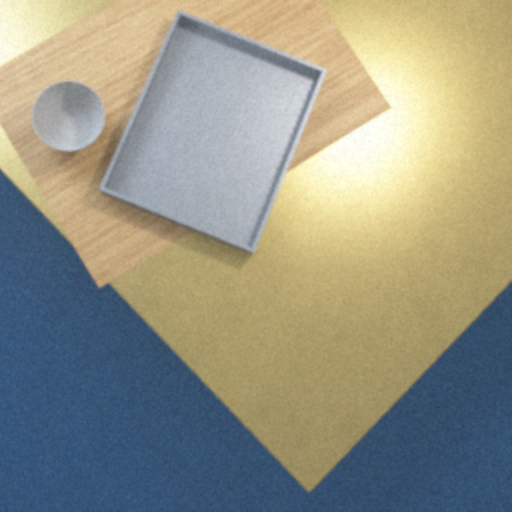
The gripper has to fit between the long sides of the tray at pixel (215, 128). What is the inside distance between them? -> Roughly 24.4 centimetres.
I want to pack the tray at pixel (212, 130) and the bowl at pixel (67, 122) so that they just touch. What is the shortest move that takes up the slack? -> Roughly 3.2 centimetres.
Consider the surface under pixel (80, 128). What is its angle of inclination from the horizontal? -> Roughly 0 deg.
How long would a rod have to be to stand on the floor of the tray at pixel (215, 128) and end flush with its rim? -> Roughly 2.5 centimetres.
